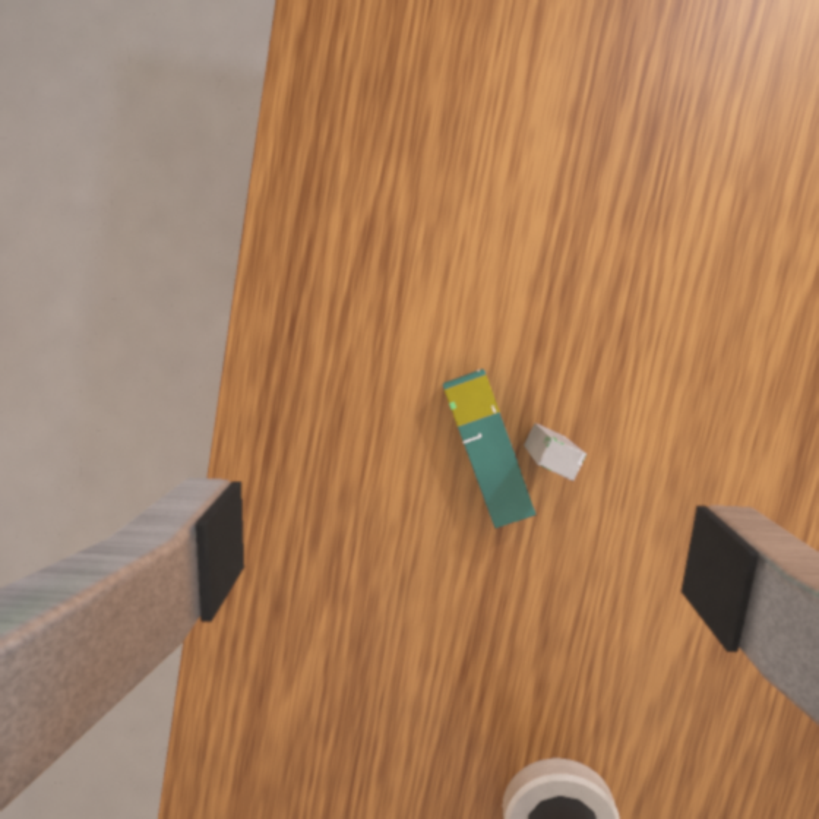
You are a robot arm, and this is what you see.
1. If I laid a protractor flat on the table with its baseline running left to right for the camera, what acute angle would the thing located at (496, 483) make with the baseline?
roughly 70°
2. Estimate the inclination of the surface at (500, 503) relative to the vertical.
roughly 90°
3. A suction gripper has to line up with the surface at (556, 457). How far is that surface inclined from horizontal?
roughly 0°
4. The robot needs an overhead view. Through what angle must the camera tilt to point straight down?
roughly 8°
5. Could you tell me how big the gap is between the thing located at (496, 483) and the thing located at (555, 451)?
roughly 1 centimeter
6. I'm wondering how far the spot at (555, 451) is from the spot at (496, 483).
roughly 7 centimeters
